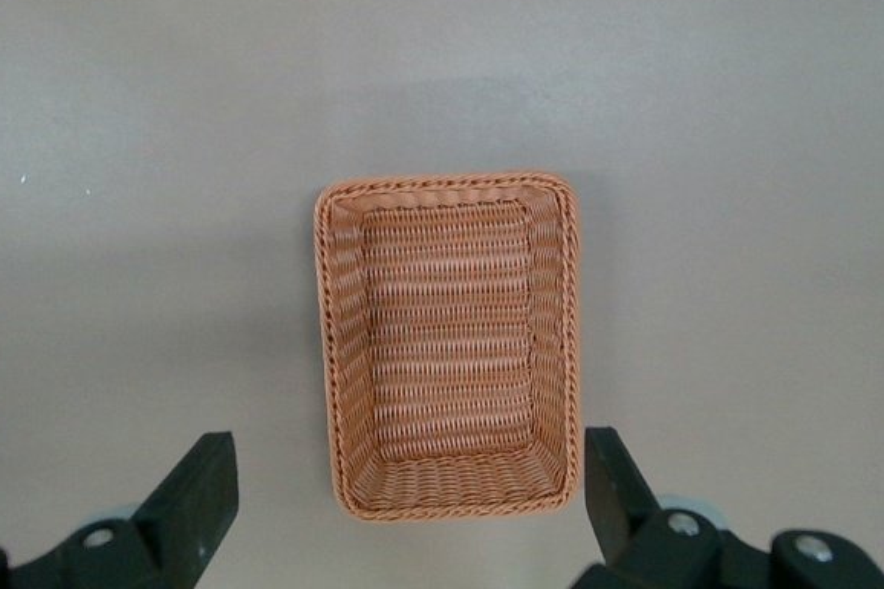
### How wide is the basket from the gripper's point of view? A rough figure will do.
24 cm

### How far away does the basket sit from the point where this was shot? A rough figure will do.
61 cm

